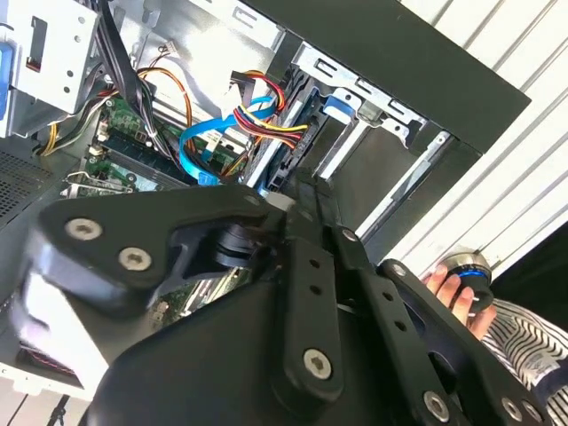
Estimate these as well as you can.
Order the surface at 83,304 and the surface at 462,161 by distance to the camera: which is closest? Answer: The surface at 83,304 sits closer.
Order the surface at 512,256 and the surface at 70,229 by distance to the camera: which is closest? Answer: The surface at 70,229 sits closer.
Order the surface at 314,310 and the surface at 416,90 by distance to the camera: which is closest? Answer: The surface at 314,310 sits closer.
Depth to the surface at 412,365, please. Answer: Around 2.9 in.
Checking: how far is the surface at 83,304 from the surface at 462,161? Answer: They're about 8.0 in apart.
